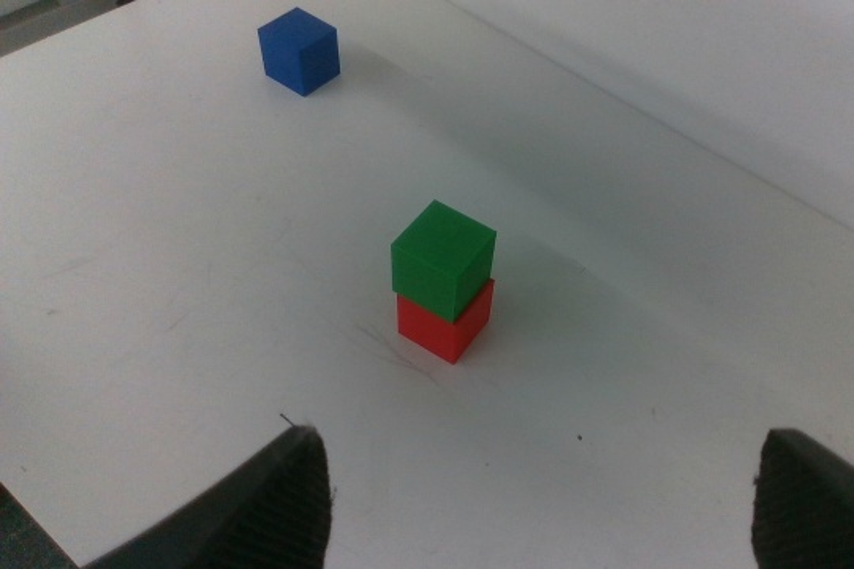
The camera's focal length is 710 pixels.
**Question:** Suppose a pointer is wrongly resting on the green cube @ (x=445, y=247) instead of the blue cube @ (x=296, y=37). To fix it, should it slide left or right in the picture?
**Answer:** left

**Question:** Packing a shelf left to right in the order shown in the photo, does the green cube @ (x=445, y=247) go in after or before the blue cube @ (x=296, y=37)?
**Answer:** after

